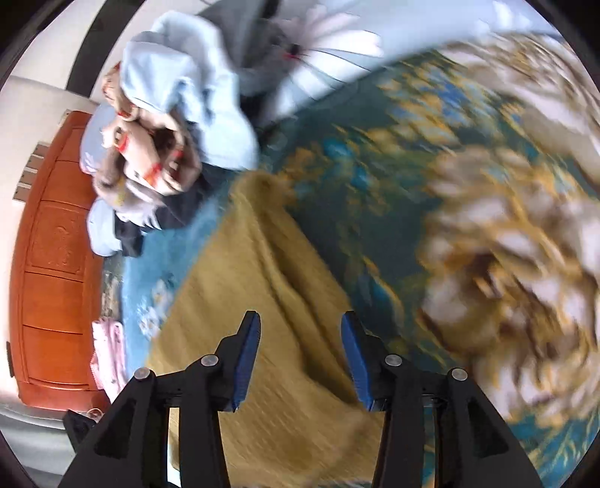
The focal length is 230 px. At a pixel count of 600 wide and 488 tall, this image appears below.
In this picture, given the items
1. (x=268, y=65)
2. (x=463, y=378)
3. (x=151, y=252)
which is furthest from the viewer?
(x=151, y=252)

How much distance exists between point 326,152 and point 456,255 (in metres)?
0.143

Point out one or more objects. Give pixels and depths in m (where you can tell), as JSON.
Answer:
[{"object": "floral quilt", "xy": [488, 225], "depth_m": 0.111}, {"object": "orange wooden headboard", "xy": [53, 263]}, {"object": "pink garment", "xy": [109, 357]}]

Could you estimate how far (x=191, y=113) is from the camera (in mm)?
182

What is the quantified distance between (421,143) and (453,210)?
61 mm

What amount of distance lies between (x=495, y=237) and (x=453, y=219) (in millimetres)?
33

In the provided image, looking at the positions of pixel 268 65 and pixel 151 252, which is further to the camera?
pixel 151 252

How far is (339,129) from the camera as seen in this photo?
193mm

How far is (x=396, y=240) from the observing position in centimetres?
14.9

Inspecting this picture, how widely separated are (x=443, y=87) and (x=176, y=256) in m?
0.421

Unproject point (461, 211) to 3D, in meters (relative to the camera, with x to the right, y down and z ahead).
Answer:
(0.109, -0.030, 0.123)

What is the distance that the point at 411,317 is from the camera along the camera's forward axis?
13.4cm

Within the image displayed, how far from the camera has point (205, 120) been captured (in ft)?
0.635

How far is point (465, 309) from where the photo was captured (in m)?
0.113

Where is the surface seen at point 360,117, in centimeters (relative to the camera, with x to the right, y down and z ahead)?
(5.8, -13.0, 18.1)

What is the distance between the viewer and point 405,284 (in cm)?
14.0

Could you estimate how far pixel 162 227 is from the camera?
0.374 m

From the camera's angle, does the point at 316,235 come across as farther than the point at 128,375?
No
